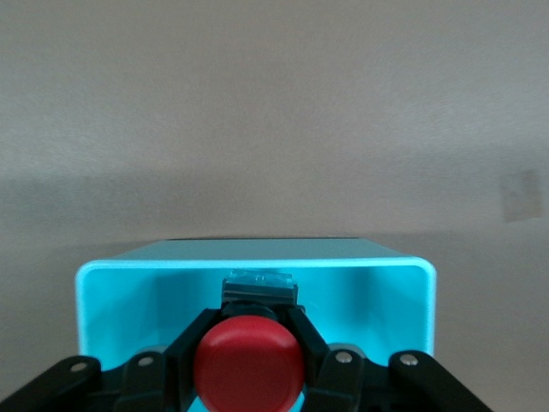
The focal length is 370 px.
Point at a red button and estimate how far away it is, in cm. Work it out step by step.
Location: (249, 360)
Edge pixels: (194, 363), (303, 363)
Apparent span = 303 - 194 = 109 px
Real span ~ 3.5 cm
Distance from the camera = focal length * real span / apparent span = 370 * 3.5 / 109 = 11.9 cm
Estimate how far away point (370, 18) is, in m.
0.208
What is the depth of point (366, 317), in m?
0.223
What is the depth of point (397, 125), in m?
0.214
